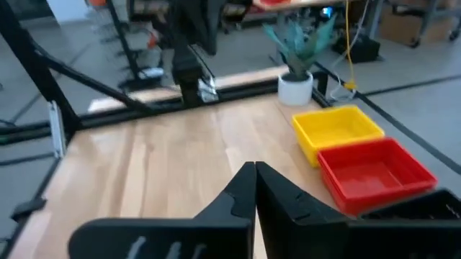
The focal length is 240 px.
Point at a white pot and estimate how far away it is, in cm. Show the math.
Pixel: (295, 91)
Edge pixels: (278, 88), (312, 88)
Apparent span = 312 - 278 = 34 px
Real span ≈ 9.4 cm
Distance from the camera = focal length × real span / apparent span = 240 × 9.4 / 34 = 66.4 cm
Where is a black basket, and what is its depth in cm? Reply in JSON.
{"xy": [436, 205], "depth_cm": 36.3}
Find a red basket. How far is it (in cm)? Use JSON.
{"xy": [373, 175], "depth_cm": 45.5}
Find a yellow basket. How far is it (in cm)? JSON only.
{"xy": [330, 126], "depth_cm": 55.1}
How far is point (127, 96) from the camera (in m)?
0.670
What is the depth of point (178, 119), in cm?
69.1
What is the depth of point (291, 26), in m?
0.638
